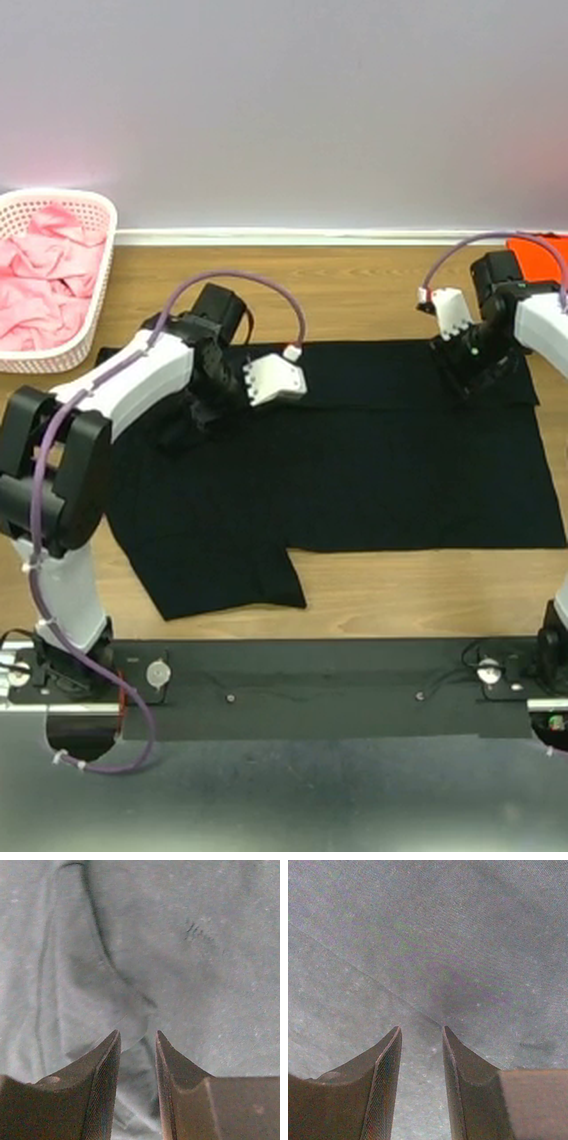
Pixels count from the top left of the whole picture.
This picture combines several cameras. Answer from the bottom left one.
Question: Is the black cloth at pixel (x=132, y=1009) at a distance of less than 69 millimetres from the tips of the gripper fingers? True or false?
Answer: true

